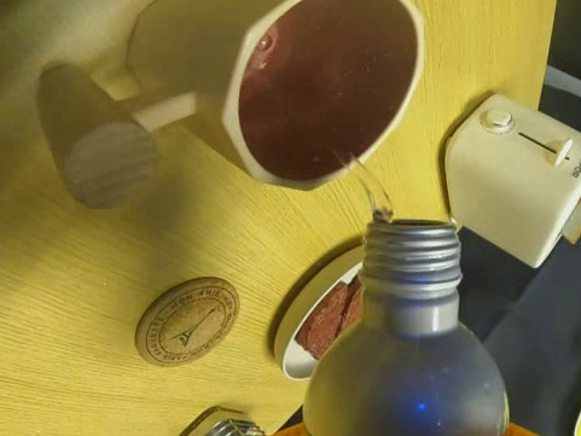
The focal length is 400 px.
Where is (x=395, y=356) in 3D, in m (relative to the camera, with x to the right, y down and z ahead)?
(0.025, 0.040, 0.091)

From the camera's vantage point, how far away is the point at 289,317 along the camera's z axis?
36.8 centimetres

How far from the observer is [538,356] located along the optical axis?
0.541m

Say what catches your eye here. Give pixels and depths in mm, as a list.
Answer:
- bottle (407, 402): 83 mm
- coaster (187, 320): 287 mm
- cup (303, 76): 164 mm

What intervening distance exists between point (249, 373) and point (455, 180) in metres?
0.346

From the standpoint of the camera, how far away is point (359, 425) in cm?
8.6

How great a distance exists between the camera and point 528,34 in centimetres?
41.4

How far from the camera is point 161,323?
0.268 meters

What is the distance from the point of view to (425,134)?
1.297 feet

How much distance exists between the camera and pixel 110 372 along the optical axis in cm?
25.0

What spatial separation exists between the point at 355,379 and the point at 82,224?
173 millimetres

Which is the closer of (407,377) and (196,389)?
(407,377)

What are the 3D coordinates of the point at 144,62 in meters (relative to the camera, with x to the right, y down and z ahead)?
(-0.064, -0.073, 0.143)

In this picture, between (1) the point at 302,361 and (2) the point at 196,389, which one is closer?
(2) the point at 196,389

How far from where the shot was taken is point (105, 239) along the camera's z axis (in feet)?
0.694

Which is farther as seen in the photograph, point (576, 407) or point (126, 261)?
point (576, 407)

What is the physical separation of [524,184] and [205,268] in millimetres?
317

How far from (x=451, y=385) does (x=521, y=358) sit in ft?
2.053
